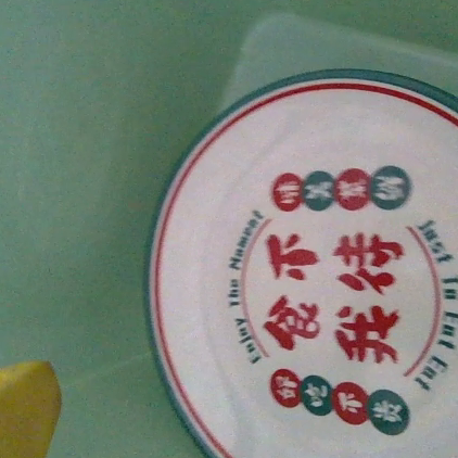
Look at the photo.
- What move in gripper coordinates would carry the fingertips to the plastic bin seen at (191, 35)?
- 3.7cm left, 6.3cm up, 16.2cm forward.
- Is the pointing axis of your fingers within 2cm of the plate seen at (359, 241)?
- No.
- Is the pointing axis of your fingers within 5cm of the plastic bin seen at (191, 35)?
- No.
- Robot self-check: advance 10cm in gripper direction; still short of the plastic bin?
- Yes.
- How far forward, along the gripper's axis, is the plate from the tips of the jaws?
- 8.4cm.
